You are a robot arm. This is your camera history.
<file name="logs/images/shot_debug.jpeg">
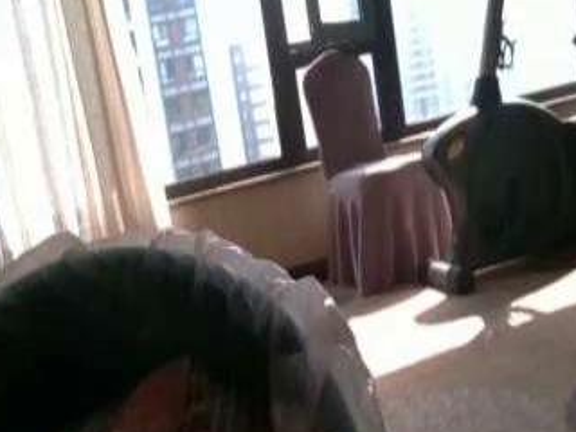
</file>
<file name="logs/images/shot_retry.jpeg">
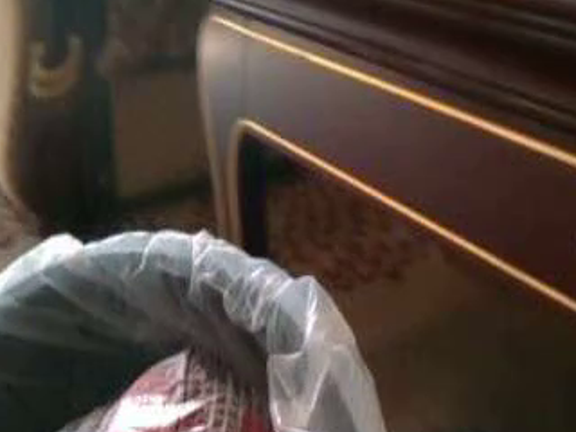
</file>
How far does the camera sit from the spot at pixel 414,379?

3.2 ft.

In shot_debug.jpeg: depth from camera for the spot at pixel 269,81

10.9 ft.

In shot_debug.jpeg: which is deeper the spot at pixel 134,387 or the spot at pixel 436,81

The spot at pixel 436,81.

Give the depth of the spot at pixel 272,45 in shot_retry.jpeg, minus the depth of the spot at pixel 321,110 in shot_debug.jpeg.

-7.7 ft.

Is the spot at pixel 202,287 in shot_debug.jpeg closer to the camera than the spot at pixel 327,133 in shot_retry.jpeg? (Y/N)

Y.

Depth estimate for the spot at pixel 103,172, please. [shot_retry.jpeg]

4.3 ft.

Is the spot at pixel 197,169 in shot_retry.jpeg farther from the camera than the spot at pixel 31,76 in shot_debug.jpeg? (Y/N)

N.

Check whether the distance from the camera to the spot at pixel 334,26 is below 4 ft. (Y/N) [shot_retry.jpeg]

Y.

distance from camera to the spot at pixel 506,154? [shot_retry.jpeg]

1.8 ft.

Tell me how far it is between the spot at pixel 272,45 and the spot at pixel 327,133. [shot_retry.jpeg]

0.4 ft.

